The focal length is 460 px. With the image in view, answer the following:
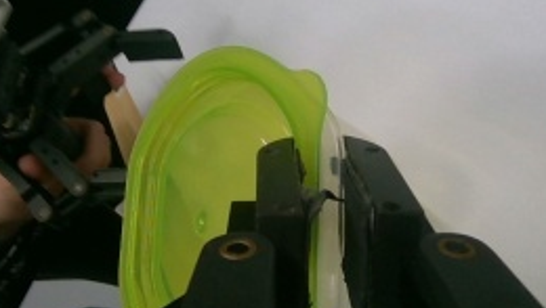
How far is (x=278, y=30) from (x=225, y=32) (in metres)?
0.059

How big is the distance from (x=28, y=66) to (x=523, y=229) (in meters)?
0.278

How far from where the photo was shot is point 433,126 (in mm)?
190

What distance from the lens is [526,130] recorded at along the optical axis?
0.163 metres

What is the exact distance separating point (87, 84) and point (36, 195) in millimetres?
84

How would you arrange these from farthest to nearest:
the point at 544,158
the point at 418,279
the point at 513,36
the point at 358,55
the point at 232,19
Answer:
the point at 232,19 → the point at 358,55 → the point at 513,36 → the point at 544,158 → the point at 418,279

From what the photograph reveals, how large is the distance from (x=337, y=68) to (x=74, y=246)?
11.24 inches

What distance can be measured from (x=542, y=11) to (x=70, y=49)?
26.3 centimetres

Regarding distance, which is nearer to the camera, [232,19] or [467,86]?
[467,86]

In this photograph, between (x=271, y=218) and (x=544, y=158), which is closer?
(x=271, y=218)

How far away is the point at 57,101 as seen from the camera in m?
0.287

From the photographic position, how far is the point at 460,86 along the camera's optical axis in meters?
0.187

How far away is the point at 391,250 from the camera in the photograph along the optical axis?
79 mm

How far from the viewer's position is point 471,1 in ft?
0.645

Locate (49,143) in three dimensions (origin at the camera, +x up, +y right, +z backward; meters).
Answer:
(0.006, -0.133, -0.272)

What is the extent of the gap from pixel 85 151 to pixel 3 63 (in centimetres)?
7.5

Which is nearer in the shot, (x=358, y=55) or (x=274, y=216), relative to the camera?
(x=274, y=216)

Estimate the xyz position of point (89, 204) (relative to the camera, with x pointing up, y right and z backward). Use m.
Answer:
(-0.029, -0.104, -0.260)

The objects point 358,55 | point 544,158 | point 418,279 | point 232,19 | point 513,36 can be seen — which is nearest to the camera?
point 418,279

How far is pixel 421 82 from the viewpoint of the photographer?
201 mm

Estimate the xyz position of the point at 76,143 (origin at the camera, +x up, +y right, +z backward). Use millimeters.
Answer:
(7, -128, -300)

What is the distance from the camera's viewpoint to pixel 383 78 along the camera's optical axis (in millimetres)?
218

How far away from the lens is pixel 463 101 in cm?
18.4
